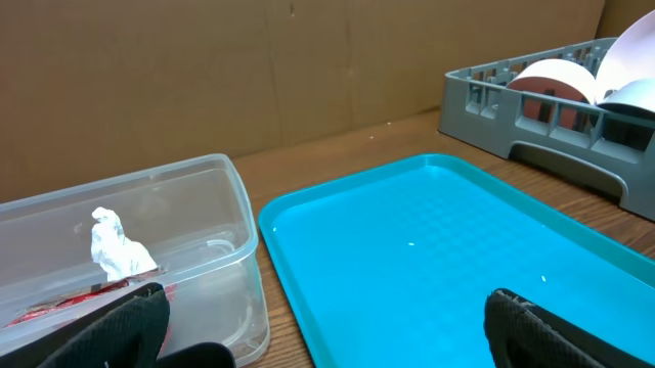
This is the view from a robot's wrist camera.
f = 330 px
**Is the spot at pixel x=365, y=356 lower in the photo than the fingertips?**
yes

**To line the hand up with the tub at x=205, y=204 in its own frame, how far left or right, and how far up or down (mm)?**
138 to the left, 112 down

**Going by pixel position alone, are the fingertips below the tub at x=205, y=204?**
yes

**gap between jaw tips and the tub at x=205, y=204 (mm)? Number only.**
309

